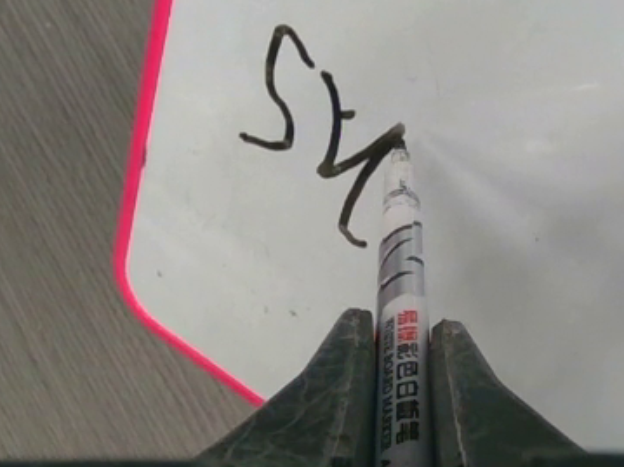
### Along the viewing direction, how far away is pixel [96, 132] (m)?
0.358 meters

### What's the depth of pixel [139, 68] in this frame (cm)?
36.0 centimeters

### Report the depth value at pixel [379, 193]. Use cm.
22.3 centimeters

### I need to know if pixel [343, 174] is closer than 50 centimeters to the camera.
yep

